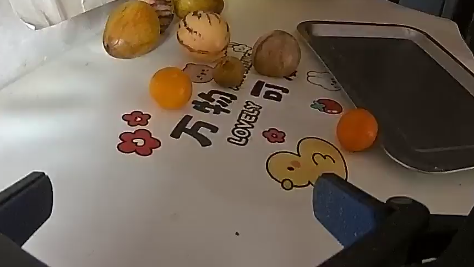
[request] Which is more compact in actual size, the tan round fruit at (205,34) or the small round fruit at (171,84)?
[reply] The small round fruit.
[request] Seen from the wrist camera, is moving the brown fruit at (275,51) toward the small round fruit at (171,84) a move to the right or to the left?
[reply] Left.
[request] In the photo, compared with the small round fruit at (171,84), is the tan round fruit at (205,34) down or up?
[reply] Up.
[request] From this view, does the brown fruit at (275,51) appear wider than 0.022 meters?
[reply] Yes.
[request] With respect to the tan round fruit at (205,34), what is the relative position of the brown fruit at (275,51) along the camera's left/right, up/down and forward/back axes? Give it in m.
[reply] 0.066 meters right / 0.016 meters down / 0.006 meters back.
